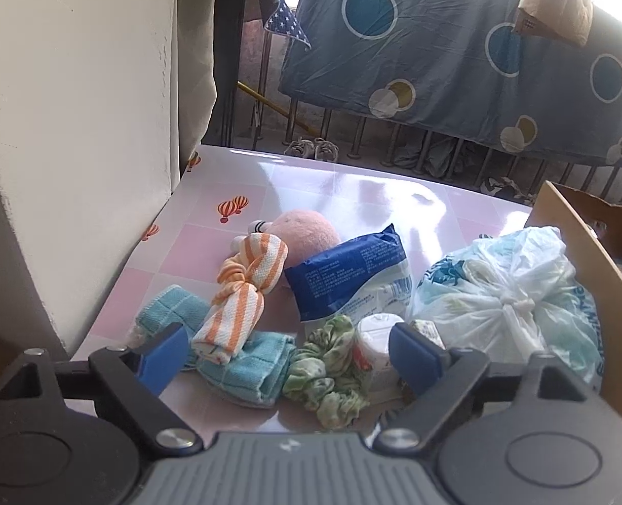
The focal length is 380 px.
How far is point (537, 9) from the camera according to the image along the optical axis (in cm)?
72.7

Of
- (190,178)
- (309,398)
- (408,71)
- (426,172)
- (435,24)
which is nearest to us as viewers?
(309,398)

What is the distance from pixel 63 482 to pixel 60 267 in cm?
30.2

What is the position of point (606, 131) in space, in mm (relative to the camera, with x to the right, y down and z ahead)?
(1400, -546, 1301)

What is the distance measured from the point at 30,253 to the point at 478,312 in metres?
0.382

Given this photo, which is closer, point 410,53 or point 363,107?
point 410,53

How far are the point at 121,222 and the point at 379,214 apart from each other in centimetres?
35.5

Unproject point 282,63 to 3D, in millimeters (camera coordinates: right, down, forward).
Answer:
(-114, -801, 1459)

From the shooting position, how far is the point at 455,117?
1.436m

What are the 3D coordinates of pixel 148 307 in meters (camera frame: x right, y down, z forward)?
(-0.147, 0.051, 0.319)

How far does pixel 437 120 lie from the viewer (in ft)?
4.793

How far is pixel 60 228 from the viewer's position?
0.890 feet

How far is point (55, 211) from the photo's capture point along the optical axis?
0.851 ft

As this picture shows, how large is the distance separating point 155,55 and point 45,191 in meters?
0.214

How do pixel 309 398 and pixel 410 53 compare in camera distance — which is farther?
pixel 410 53

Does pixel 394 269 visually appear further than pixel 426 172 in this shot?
No

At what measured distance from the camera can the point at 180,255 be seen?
42.9cm

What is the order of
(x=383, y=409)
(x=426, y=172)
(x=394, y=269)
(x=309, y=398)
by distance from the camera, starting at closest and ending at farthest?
1. (x=309, y=398)
2. (x=383, y=409)
3. (x=394, y=269)
4. (x=426, y=172)

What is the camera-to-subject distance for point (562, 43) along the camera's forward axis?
3.698 feet

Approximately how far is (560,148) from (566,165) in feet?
0.500

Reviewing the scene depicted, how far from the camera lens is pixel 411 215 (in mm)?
560

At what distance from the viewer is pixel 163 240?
0.444 metres

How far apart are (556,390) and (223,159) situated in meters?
0.603
